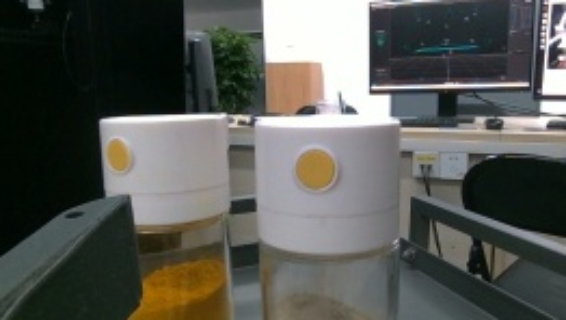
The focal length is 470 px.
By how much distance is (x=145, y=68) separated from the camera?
5.029 ft

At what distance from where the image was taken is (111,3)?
1544 mm

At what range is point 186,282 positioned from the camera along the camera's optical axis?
9.06 inches

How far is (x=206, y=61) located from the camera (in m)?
2.214

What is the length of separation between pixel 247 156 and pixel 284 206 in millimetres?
1594

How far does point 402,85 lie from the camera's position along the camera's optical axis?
181.8 cm

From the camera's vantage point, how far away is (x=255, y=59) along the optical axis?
4398 mm

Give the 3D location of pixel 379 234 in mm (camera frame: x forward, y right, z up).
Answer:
(181, 38, -29)

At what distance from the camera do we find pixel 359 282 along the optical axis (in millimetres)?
186

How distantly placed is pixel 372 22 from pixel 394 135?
5.798 ft

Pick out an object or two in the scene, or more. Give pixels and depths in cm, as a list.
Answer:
- brown spice jar (327, 267): 18.2 cm
- orange spice jar (176, 241): 22.6 cm

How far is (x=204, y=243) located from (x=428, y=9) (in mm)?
1723

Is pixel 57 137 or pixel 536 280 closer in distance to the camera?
pixel 536 280

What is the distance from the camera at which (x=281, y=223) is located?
183 millimetres

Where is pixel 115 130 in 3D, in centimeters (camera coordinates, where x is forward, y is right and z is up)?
(22.1, -7.6, 1.3)

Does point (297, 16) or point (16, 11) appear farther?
point (297, 16)

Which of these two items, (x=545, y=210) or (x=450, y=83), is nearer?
(x=545, y=210)

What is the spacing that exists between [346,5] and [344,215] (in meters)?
4.087
